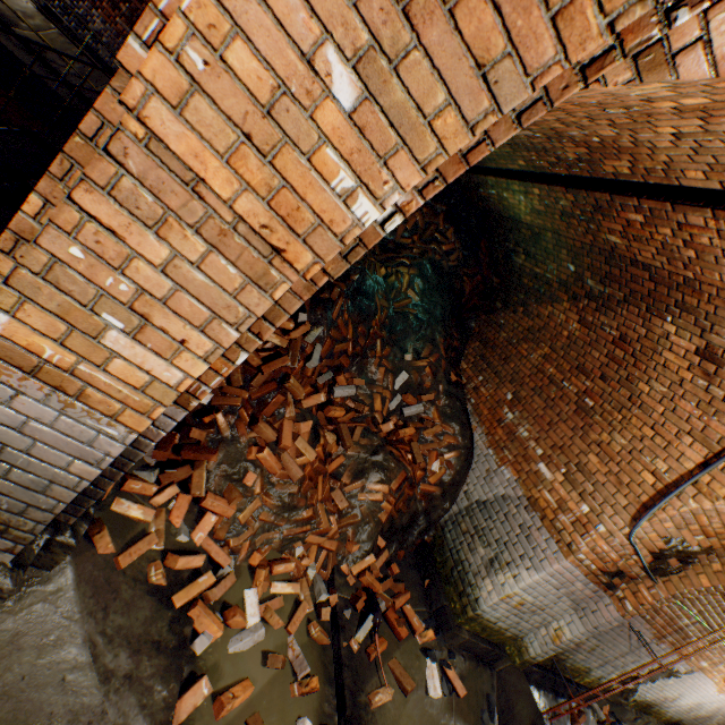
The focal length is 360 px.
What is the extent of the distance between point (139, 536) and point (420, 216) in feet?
19.8

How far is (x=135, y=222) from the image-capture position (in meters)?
1.15

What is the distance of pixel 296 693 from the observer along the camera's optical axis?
3.08 meters

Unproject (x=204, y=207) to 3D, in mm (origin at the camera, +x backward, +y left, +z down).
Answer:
(-1160, 506, -495)

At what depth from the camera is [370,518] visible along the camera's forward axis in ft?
14.9

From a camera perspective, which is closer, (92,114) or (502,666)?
(92,114)

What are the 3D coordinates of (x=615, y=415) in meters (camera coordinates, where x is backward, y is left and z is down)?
(-4.34, -3.03, 0.63)

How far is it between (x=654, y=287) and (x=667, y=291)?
158 mm

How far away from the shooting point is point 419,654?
163 inches

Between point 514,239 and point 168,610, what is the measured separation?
6578 millimetres

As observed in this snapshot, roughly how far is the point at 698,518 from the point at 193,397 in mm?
4710

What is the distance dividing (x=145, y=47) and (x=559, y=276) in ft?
17.8

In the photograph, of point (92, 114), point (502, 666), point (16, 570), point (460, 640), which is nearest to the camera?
point (92, 114)

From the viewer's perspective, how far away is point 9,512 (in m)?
1.65

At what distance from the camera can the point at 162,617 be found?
258cm

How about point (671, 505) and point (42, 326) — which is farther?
point (671, 505)

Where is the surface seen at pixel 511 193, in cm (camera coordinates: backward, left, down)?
(-496, -204, -232)

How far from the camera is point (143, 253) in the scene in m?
1.20

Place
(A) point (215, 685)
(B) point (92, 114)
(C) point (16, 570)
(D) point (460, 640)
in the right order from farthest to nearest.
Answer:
(D) point (460, 640)
(A) point (215, 685)
(C) point (16, 570)
(B) point (92, 114)

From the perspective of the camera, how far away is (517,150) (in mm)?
3975

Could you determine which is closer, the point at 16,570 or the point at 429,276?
the point at 16,570

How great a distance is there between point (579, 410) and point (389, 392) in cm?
256

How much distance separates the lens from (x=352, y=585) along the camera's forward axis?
4.37m
